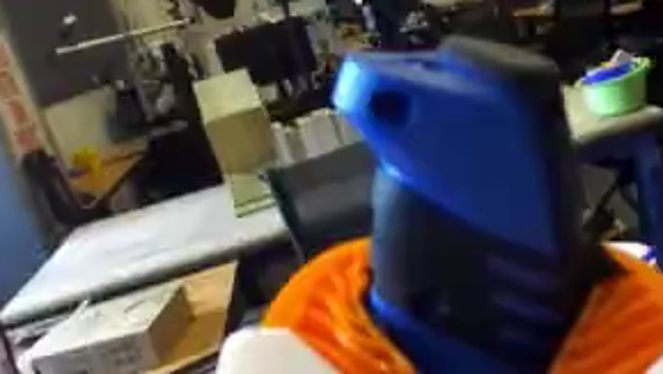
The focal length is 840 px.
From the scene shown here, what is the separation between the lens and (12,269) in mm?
2710

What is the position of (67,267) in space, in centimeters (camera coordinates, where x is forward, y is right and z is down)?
(215.5, -61.7, 19.2)

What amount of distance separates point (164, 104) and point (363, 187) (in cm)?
246.9

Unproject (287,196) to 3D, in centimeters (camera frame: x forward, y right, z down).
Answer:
(205.8, -9.8, 2.2)

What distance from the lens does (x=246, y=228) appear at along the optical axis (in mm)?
2034

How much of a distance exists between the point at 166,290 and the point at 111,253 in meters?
0.627

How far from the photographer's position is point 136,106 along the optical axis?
14.162 ft

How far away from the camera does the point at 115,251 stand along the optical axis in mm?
2172

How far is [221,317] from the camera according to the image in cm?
154.2

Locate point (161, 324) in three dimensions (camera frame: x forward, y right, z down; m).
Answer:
(1.446, -0.270, 0.225)

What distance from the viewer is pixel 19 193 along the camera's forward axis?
271.1 centimetres

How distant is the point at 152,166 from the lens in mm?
3897

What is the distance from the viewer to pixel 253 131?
7.665 feet

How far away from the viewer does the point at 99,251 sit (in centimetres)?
221.7
